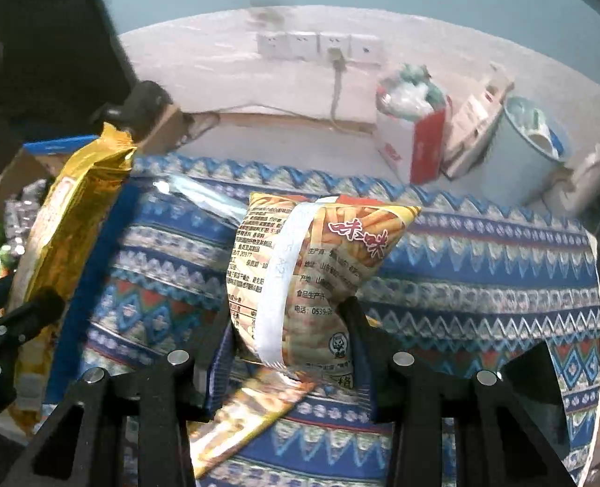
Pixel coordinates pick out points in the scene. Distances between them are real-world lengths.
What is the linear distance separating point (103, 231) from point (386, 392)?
13.26 inches

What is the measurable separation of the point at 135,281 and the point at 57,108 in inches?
28.25

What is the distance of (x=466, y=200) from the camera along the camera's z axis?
11.27 inches

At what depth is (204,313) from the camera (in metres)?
0.268

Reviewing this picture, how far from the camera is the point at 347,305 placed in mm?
107

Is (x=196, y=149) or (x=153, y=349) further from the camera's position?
(x=196, y=149)

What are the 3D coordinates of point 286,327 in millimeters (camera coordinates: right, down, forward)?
(-4, 27, 90)

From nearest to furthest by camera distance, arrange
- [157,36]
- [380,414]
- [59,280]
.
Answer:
[380,414] < [59,280] < [157,36]

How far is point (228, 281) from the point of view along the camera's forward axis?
104 mm

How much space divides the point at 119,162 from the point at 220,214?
16.0cm

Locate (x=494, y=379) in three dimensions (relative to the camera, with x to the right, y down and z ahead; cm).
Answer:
(5.7, 4.1, 6.4)

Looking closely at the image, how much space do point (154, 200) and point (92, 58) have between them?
2.425ft

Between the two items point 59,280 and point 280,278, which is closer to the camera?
point 280,278

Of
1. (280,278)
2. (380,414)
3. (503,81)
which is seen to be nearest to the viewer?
(380,414)

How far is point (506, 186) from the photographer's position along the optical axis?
632mm

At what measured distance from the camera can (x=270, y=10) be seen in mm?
561

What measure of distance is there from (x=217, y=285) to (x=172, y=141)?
0.815 m

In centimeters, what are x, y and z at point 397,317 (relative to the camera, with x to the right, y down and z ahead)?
(9.5, 7.2, 26.5)

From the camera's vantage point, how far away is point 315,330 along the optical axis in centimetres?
9.2

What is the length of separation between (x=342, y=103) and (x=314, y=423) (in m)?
0.827

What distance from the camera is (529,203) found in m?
0.667

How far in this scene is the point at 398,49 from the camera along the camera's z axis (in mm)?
592

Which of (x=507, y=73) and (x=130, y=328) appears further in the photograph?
(x=507, y=73)
